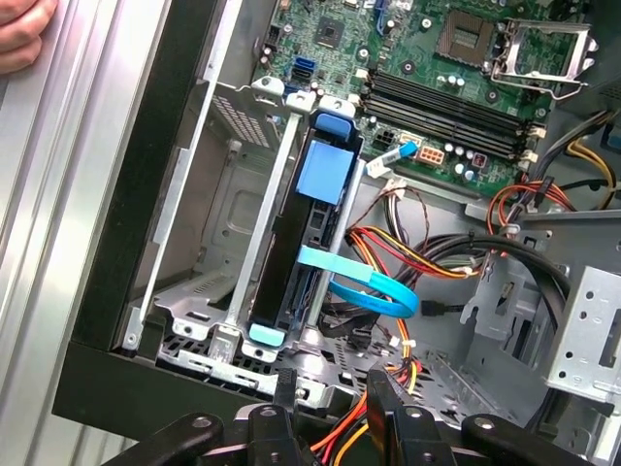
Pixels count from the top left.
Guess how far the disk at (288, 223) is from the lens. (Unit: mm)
roughly 187 mm
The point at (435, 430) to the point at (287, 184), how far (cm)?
roughly 13 cm
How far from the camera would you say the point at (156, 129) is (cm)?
roughly 17 cm
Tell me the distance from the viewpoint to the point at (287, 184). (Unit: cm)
roughly 19 cm
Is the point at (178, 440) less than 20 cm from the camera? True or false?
true
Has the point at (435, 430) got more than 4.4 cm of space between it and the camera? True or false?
true
